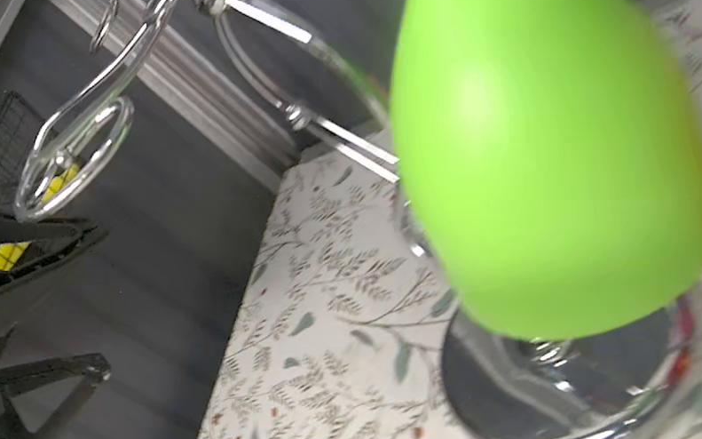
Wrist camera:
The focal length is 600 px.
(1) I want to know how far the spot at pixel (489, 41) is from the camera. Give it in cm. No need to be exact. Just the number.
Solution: 17
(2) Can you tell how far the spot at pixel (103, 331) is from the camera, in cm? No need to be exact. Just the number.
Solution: 59
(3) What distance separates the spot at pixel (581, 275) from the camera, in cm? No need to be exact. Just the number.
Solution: 19
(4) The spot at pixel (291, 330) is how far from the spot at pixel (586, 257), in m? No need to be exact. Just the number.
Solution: 0.45
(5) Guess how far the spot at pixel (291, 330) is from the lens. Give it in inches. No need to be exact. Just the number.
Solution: 24
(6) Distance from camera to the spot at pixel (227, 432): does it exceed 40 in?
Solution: No
